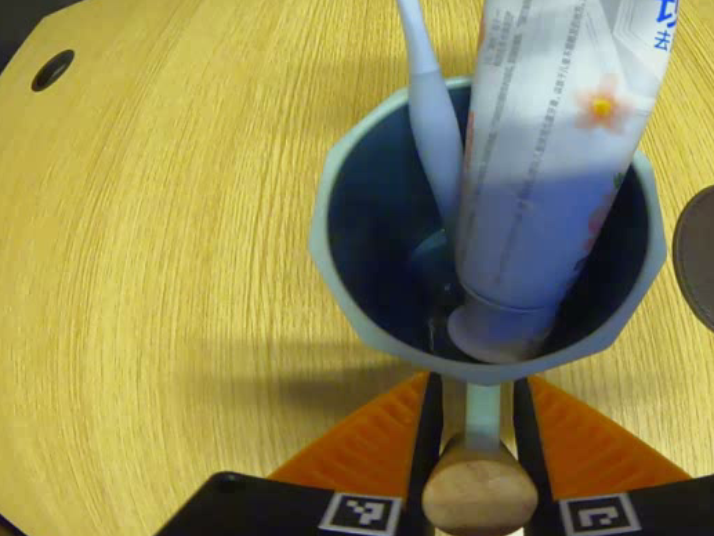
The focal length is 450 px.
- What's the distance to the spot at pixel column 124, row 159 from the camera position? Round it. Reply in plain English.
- About 27 cm from the camera.
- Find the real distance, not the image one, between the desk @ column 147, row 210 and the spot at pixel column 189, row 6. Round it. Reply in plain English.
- It comes to 25 cm.
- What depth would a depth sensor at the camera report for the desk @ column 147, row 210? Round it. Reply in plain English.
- Looks like 25 cm.
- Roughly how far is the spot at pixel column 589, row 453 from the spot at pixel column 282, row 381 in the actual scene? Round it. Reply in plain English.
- Approximately 14 cm.
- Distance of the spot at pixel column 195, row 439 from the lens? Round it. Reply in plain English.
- It's 19 cm away.
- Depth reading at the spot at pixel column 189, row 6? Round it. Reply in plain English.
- About 33 cm from the camera.
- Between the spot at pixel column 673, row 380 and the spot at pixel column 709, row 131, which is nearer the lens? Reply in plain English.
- The closer one is the spot at pixel column 673, row 380.
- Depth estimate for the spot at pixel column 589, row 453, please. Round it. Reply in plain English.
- Roughly 9 cm from the viewpoint.
